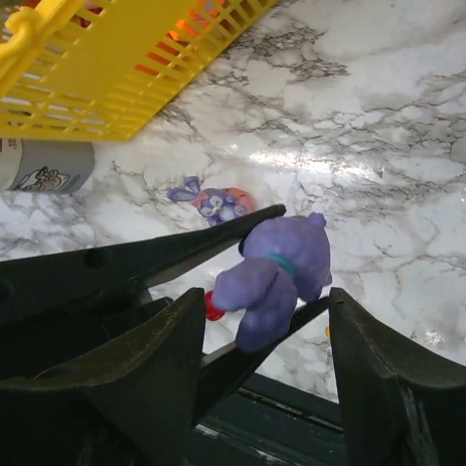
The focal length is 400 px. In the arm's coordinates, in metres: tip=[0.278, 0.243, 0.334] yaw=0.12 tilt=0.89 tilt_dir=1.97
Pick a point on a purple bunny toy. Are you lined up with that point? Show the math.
Purple bunny toy: at (285, 266)
Where the gripper would land, going straight down: (266, 295)
Gap right in the image ~ 0.006 m
Gap up in the image ~ 0.010 m
Image right, in the arm's axes = (cos(yaw), sin(yaw)) = (cos(0.12), sin(0.12)) = (0.993, 0.120)
Image up, in the arm's axes = (-sin(yaw), cos(yaw)) = (-0.120, 0.993)
Move = gap right * image right + gap up * image up = 0.006 * (0.993, 0.120) + 0.010 * (-0.120, 0.993) = (0.005, 0.011) m
Target = tip + move = (0.278, 0.243) + (0.005, 0.011) = (0.283, 0.254) m
Distance to move = sqrt(0.005**2 + 0.011**2) = 0.012 m
Lined up (within 0.02 m)? 0.012 < 0.02, so yes
